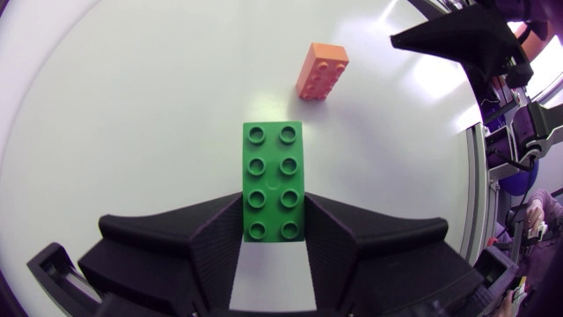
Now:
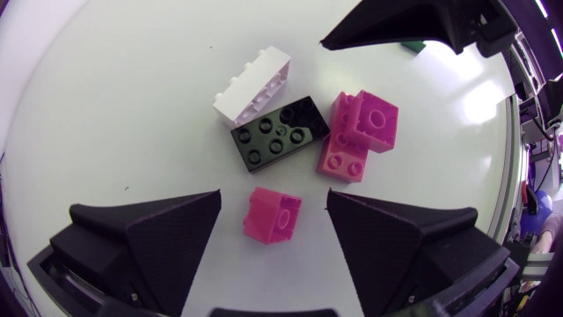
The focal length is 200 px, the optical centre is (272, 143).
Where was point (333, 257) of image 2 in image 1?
out of view
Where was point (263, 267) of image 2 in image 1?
out of view
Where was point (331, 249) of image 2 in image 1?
out of view
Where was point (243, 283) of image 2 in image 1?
out of view
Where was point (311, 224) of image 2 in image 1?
out of view
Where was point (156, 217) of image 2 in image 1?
on the gripper
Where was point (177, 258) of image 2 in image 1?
on the gripper
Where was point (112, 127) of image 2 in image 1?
out of view
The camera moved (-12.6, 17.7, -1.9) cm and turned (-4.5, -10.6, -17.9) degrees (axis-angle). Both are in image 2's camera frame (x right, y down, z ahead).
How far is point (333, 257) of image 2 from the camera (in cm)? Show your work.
Match in image 1: out of view, so can't triangulate
Depth by eye ≈ 13.4 cm
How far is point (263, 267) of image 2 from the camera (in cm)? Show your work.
Match in image 1: out of view, so can't triangulate
Depth by eye ≈ 13.1 cm
